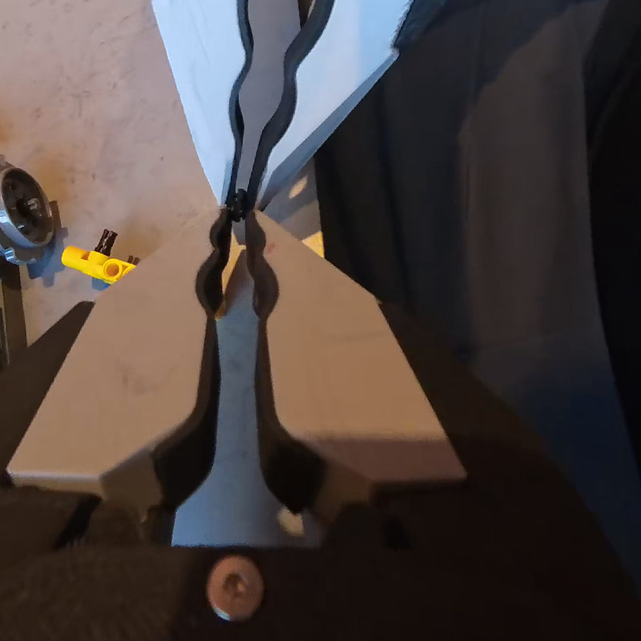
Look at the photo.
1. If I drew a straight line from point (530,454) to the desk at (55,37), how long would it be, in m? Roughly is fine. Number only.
0.24
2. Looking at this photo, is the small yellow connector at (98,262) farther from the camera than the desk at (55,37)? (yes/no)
no
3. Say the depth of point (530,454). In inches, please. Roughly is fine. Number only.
3
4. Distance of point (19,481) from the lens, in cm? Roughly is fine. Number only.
6
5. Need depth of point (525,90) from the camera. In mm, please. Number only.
263
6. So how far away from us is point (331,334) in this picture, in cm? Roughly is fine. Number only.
9
